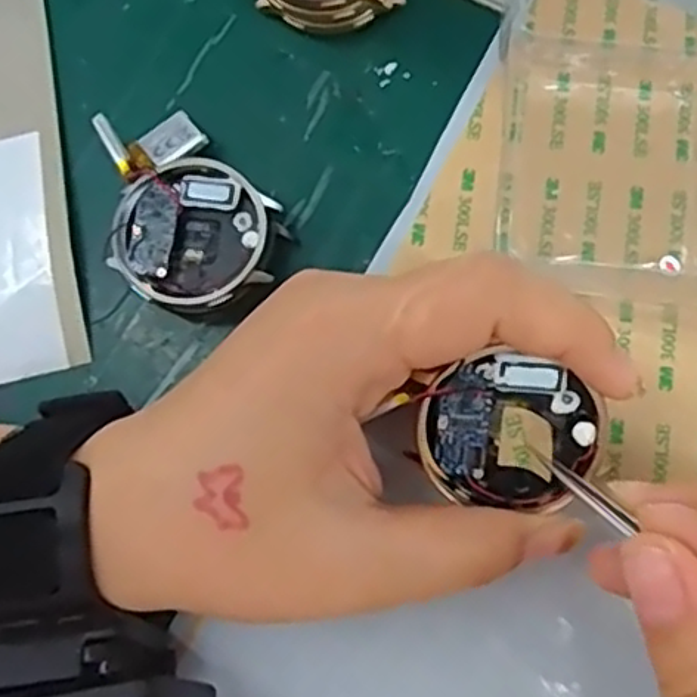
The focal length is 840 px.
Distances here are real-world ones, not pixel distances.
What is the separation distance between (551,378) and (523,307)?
0.03 meters

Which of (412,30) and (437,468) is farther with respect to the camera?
(412,30)

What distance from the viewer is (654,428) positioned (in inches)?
9.27

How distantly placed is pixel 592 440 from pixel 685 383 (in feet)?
0.20

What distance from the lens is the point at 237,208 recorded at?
255mm

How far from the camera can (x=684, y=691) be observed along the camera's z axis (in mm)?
153

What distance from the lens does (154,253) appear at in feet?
0.83

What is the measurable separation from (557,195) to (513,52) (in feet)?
0.16

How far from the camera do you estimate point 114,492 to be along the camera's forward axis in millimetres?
201

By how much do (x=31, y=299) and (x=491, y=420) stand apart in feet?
0.50

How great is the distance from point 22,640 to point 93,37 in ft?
0.61

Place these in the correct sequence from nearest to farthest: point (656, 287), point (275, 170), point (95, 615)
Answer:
1. point (95, 615)
2. point (656, 287)
3. point (275, 170)

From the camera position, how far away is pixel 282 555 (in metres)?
0.19

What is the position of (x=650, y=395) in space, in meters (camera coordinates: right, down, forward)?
(0.088, 0.013, 0.238)

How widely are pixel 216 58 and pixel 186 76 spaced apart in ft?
0.04

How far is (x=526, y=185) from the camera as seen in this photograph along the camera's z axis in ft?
0.82

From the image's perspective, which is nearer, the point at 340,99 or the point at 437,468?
the point at 437,468

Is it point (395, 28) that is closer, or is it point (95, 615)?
point (95, 615)

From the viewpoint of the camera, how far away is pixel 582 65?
25.2 centimetres

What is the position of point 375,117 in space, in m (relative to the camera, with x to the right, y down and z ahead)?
(0.009, -0.075, 0.266)

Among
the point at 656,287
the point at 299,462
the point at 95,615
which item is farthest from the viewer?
the point at 656,287

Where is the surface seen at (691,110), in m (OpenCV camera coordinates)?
(0.107, -0.075, 0.247)

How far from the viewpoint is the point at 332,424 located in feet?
0.60
